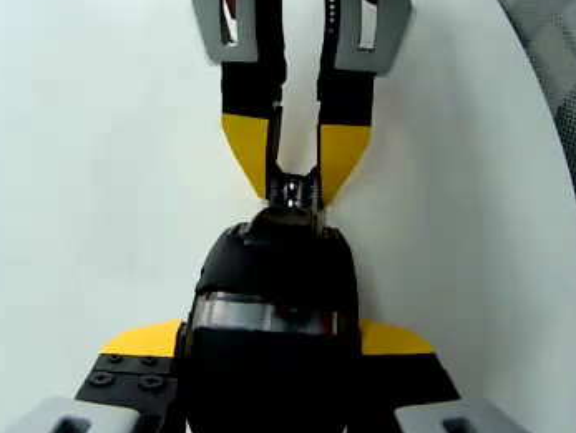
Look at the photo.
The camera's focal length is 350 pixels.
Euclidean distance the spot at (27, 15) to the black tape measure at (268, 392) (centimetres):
40.1
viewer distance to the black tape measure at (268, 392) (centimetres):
7.4
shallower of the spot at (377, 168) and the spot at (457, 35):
spot at (377, 168)
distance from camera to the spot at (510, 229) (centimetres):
16.4
